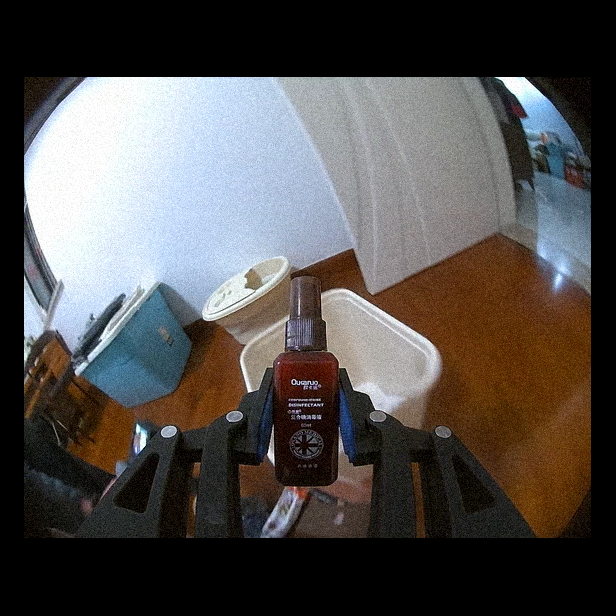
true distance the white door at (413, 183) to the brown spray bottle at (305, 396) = 75 cm
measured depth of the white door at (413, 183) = 56 cm
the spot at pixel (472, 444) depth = 25 cm
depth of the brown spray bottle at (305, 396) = 10 cm
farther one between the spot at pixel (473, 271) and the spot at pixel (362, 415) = the spot at pixel (473, 271)
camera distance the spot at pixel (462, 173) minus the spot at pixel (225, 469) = 48 cm
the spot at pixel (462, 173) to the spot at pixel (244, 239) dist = 94 cm
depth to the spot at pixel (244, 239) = 85 cm
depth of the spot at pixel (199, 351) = 92 cm
